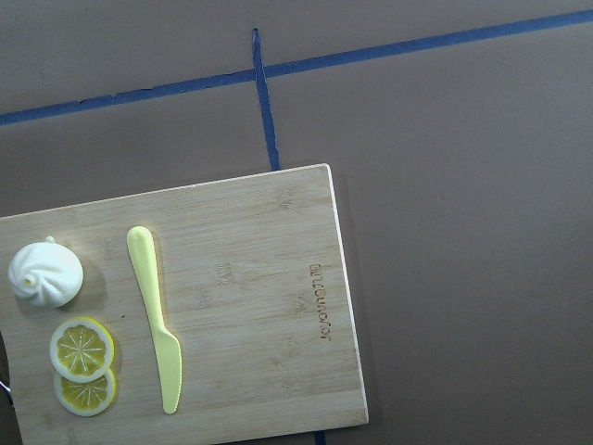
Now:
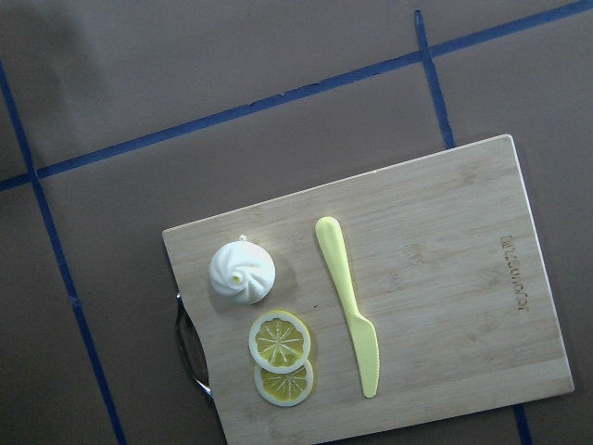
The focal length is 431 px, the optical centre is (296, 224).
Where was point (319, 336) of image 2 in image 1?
[124, 347]
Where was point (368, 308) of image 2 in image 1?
[175, 323]
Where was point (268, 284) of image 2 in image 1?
[69, 289]
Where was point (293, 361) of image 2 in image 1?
[93, 370]
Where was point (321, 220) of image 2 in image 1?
[133, 229]
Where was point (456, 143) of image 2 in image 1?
[280, 166]
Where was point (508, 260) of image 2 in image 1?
[315, 288]
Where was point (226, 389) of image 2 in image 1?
[26, 394]
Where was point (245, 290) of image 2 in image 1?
[37, 294]
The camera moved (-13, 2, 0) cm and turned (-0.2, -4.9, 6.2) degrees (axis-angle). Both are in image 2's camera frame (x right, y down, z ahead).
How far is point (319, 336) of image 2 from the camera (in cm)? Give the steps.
Same point in image 1: (124, 347)
Lens distortion: small
With the camera's turn undone = (124, 347) rotated by (0.2, 4.9, -6.2) degrees = (179, 357)
Disparity in x = 179 - 319 = -140 px
Pixels from centre = 179 - 296 = -117 px
Depth = (focal length · move right - pixels from centre · move ahead) / disparity = (431 · (-13) - (-117) · 0) / (-140) = (-5603 - 0) / (-140) = -5603 / (-140) = 40.0 cm
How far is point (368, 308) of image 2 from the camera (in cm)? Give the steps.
Same point in image 1: (175, 323)
Lens distortion: small
With the camera's turn undone = (175, 323) rotated by (0.2, 4.9, -6.2) degrees = (225, 330)
Disparity in x = 225 - 368 = -143 px
Pixels from centre = 225 - 296 = -71 px
Depth = (focal length · move right - pixels from centre · move ahead) / disparity = (431 · (-13) - (-71) · 0) / (-143) = (-5603 - 0) / (-143) = -5603 / (-143) = 39.2 cm
